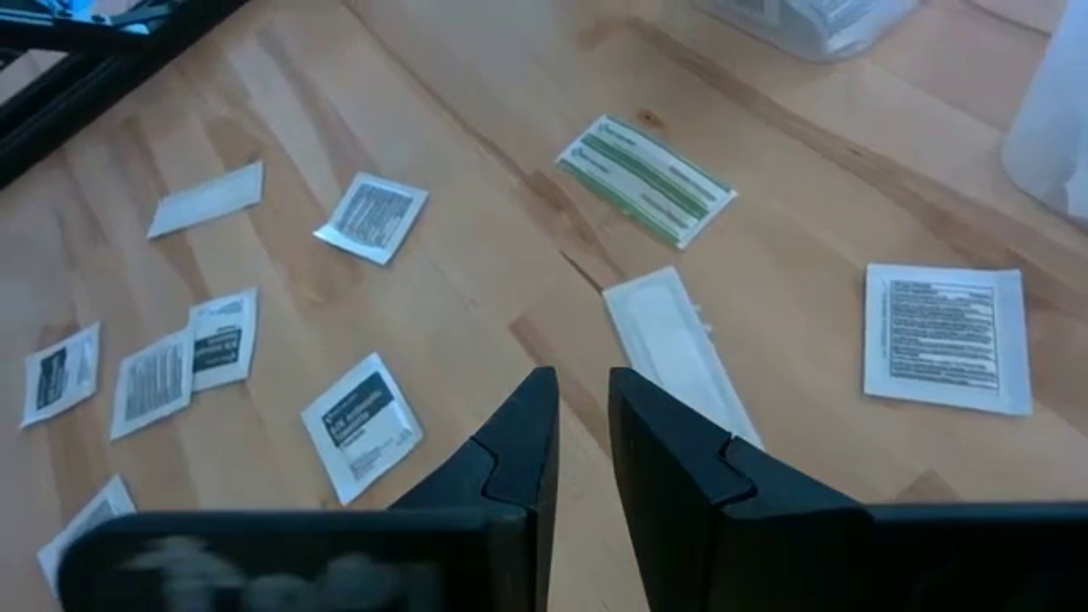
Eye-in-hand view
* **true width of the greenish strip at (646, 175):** 4 cm
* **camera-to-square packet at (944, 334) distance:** 21 cm
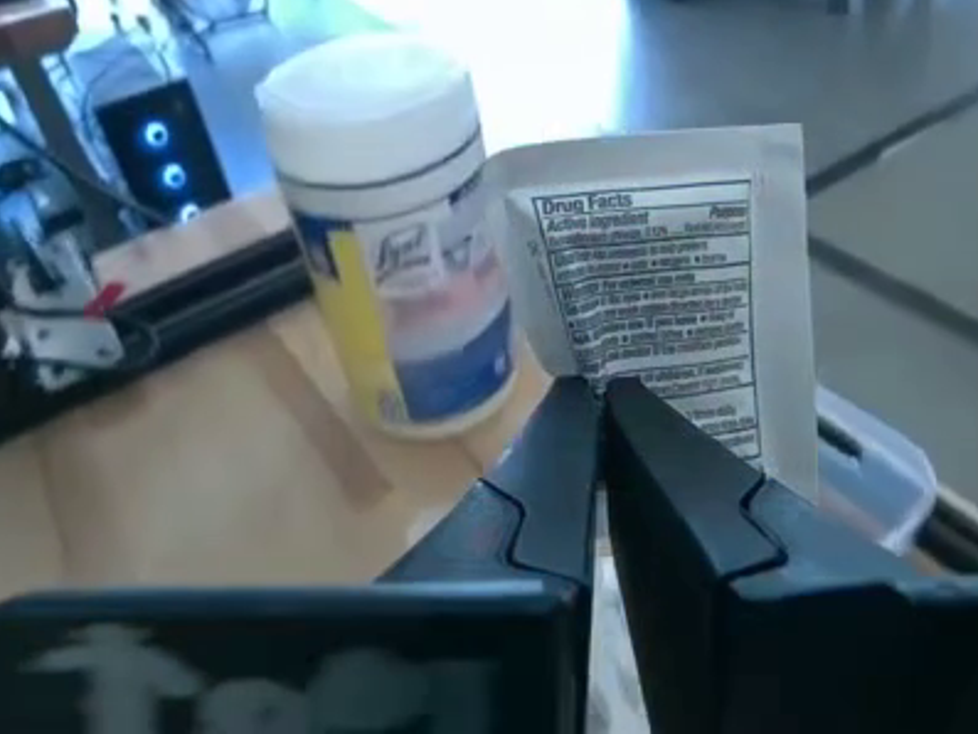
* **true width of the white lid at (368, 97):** 10 cm
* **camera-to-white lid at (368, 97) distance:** 37 cm
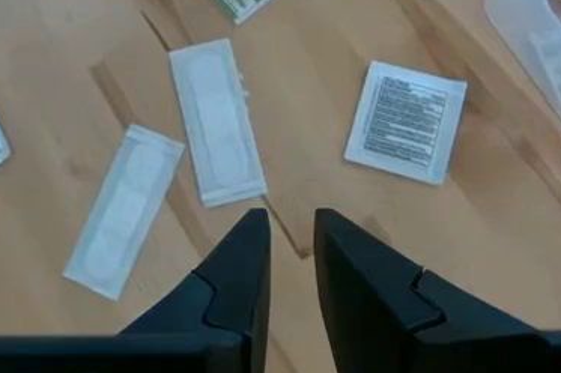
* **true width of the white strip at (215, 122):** 4 cm
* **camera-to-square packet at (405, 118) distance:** 25 cm
